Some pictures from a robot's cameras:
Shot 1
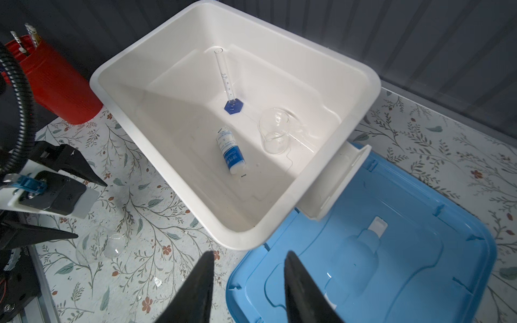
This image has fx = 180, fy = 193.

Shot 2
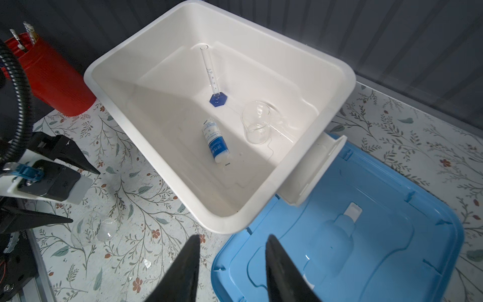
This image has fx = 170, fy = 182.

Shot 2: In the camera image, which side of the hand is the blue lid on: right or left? Right.
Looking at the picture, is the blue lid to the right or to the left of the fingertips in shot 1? Right.
